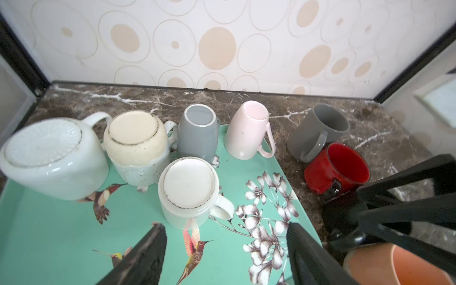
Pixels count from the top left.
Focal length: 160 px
[request] What vertical direction in the picture is the dark grey mug located at (x=321, y=128) from the small white mug located at (x=188, y=187), up or down?
[reply] up
[request] is the dark grey mug located at (x=321, y=128) farther from the camera than the large ribbed mug located at (x=49, y=153) or closer? one word please
[reply] farther
[request] Moving the large ribbed mug located at (x=49, y=153) horizontally to reach the small white mug located at (x=188, y=187): right or left?
[reply] right
[request] Which horizontal direction in the frame should the gripper slide to get away from the dark grey mug located at (x=321, y=128)?
[reply] left
[request] In the picture, would the pink mug located at (x=249, y=130) be moved right or left to get to the large ribbed mug located at (x=49, y=153)?
[reply] left
[request] Which side of the image would the cream mug located at (x=135, y=138) move toward on its way to the large ribbed mug located at (x=49, y=153), the left or the right?
[reply] left
